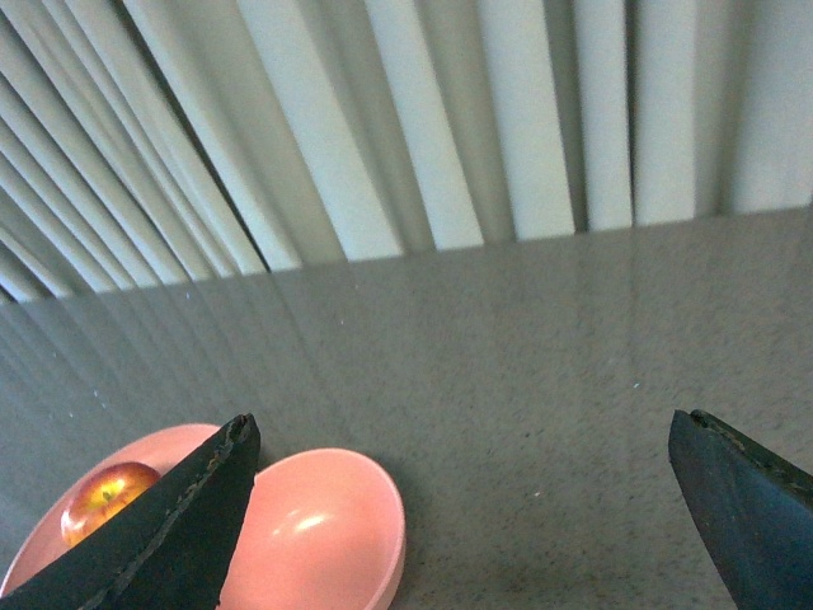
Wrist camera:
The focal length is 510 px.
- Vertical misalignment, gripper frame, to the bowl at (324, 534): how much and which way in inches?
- 10 in down.
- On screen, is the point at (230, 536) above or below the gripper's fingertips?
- Below.
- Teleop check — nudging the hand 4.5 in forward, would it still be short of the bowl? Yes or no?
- Yes.
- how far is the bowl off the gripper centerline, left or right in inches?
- 3 in left.
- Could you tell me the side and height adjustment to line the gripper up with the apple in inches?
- 9 in left and 9 in down.
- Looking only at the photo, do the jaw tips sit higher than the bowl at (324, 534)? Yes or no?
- Yes.
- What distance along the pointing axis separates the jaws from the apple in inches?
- ~7 in.
